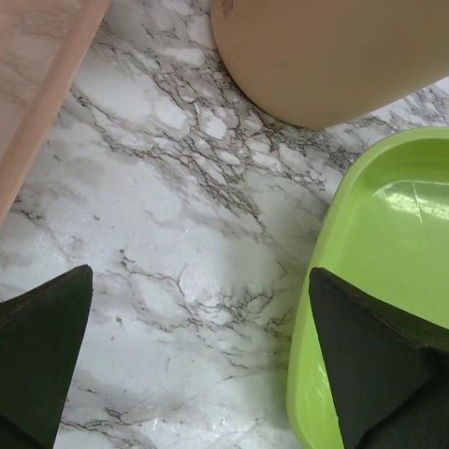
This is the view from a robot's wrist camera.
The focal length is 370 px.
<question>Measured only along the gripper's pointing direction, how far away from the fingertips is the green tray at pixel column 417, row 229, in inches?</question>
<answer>~4.0 inches</answer>
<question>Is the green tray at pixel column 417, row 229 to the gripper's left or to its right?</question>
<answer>Right</answer>
